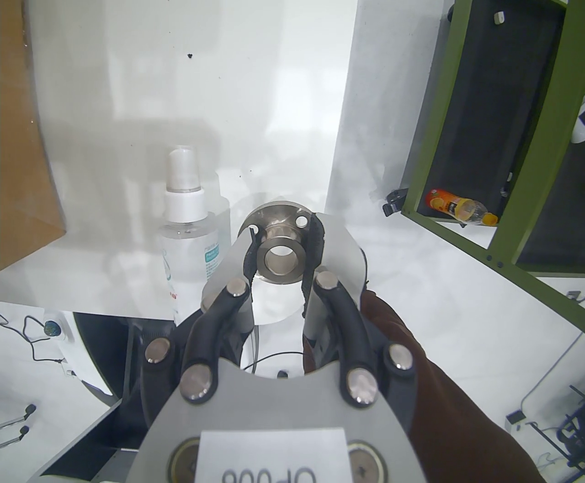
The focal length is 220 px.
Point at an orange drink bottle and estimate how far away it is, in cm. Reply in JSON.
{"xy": [456, 209], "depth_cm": 57.1}
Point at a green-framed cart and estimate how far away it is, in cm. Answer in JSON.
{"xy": [479, 136], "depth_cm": 59.3}
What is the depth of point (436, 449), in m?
0.292
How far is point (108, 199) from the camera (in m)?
0.163
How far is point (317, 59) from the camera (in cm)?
13.1
